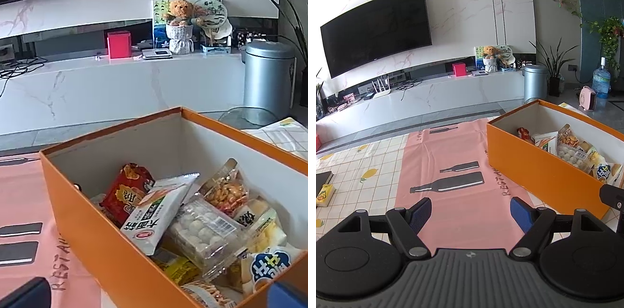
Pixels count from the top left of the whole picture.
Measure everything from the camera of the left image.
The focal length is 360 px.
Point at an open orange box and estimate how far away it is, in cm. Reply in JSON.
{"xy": [118, 239], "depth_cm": 26.1}
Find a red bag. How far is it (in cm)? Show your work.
Location: (129, 194)
Edges: (111, 183), (139, 202)
Apparent span = √((139 − 111)² + (202 − 183)²) = 34 px
Physical span ≈ 3.9 cm
Depth = focal length × physical span / apparent span = 360 × 3.9 / 34 = 41.3 cm
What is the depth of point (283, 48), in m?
1.48
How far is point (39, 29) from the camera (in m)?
1.69
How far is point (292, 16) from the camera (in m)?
1.79
